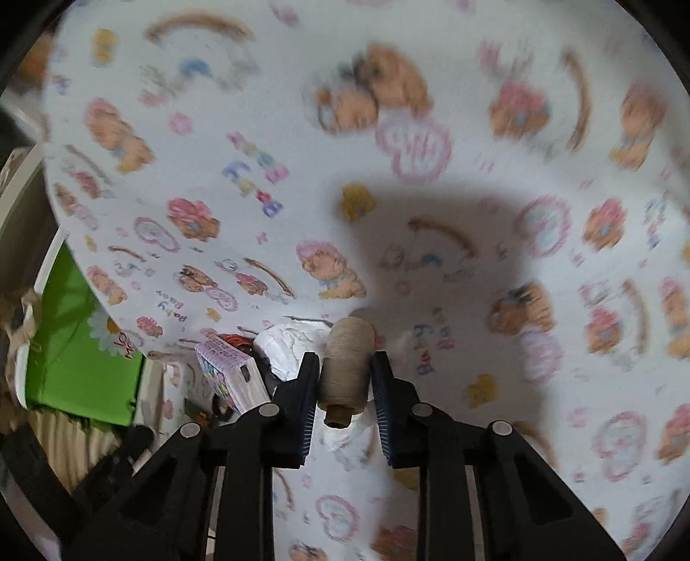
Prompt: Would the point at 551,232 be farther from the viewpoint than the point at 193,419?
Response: Nope

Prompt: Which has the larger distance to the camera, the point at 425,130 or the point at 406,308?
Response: The point at 406,308, by depth.

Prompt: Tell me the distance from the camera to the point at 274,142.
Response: About 8.0 cm.

